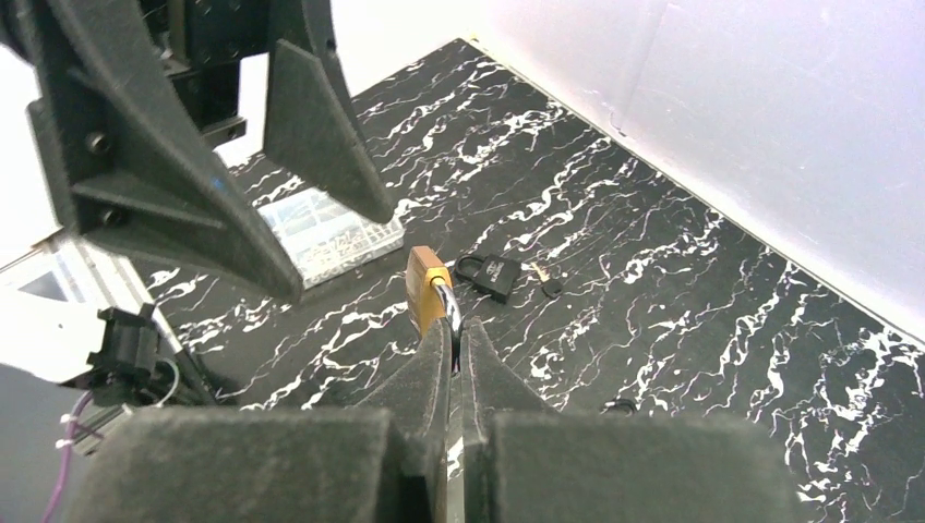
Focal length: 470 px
[request] Do you know how wide the black padlock is, in cm? Leave out the unit.
[reply] 5
[request] distance camera the key at (550, 286)
Measure in cm. Leave out the unit.
[reply] 65
[request] Need depth of the black padlock from the camera. Measure in cm. Leave out the unit.
[reply] 64
